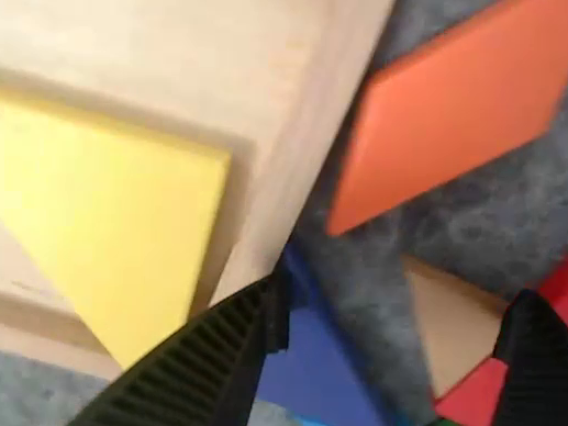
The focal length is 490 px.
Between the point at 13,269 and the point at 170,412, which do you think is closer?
the point at 170,412

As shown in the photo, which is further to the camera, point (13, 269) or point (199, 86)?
point (13, 269)

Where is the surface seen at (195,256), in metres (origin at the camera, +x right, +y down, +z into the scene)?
(-0.020, 0.010, 0.111)

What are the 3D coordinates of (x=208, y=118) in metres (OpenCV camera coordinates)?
(-0.016, -0.020, 0.105)

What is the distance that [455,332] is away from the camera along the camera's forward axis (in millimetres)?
123

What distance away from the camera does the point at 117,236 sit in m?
0.110

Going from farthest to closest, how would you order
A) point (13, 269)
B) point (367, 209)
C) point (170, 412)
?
point (13, 269), point (367, 209), point (170, 412)

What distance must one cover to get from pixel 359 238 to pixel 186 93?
0.166 ft

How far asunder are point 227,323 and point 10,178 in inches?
2.09

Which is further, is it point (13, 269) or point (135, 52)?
point (13, 269)

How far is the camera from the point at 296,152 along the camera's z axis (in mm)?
106

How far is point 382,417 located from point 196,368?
0.069 meters

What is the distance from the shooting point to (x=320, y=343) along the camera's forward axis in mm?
124

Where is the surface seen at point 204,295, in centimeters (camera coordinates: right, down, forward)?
(-2.0, 2.1, 12.8)

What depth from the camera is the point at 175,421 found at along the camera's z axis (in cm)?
8.1

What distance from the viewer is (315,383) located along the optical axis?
131 millimetres

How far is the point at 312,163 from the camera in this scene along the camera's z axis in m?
0.106

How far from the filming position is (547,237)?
0.112 m

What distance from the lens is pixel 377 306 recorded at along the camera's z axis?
0.126 m

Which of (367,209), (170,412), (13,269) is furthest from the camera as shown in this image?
(13,269)

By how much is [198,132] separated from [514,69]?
0.063 metres

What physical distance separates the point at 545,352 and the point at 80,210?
9.8 cm
